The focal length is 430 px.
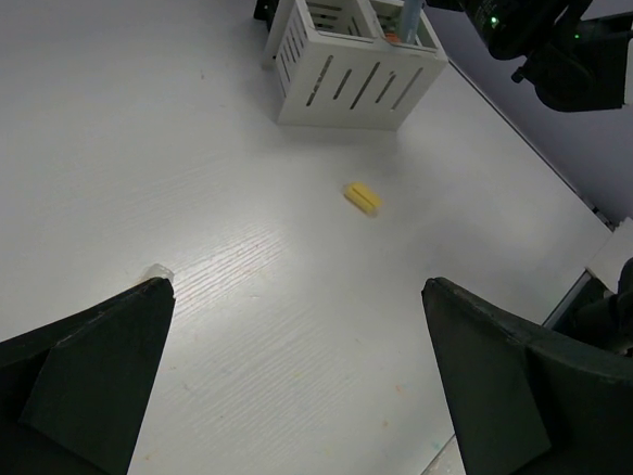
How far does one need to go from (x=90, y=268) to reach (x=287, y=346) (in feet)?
0.623

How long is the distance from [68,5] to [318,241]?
16.67 inches

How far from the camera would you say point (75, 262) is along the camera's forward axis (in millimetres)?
369

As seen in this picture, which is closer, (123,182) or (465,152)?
(123,182)

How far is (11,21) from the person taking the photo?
0.473 metres

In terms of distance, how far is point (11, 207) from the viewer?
14.65 inches

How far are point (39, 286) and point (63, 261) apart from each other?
0.091ft

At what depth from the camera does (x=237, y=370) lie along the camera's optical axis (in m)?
0.374

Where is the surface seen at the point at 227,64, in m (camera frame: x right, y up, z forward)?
(-0.118, 0.230, 0.562)

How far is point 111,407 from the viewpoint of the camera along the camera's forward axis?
107 millimetres

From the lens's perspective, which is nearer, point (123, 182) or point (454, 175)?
point (123, 182)

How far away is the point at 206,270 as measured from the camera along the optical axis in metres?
0.409

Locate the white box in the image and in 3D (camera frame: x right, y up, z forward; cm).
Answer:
[338,76], at (2.5, 18.9, 49.9)

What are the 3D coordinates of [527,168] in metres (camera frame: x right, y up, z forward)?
(0.343, 0.112, 0.690)

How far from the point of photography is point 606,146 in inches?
27.83

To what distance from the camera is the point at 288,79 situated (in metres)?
0.518

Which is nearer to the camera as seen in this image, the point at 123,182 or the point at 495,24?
the point at 495,24

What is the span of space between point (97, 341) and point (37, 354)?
0.062ft
